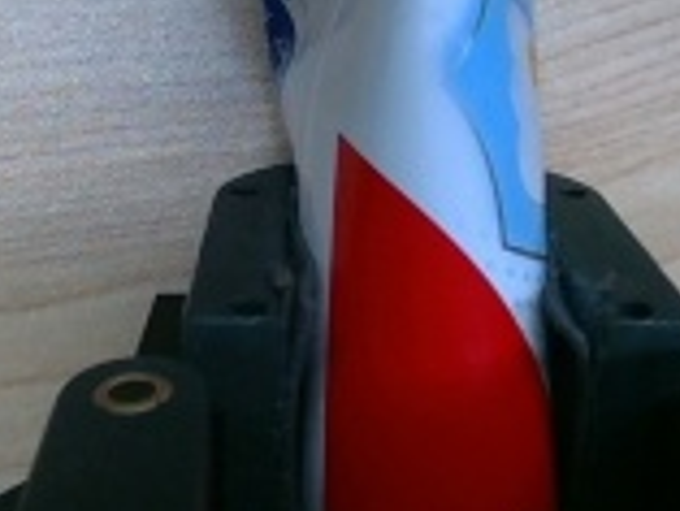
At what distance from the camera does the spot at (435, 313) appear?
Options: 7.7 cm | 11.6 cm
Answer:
7.7 cm
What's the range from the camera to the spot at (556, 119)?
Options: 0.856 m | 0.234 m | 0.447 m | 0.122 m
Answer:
0.122 m
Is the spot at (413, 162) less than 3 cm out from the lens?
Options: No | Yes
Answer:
No
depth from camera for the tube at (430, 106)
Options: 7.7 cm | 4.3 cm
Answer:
7.7 cm
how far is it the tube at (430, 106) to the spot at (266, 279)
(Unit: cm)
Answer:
2.0 cm
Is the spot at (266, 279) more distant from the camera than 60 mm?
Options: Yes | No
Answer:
Yes
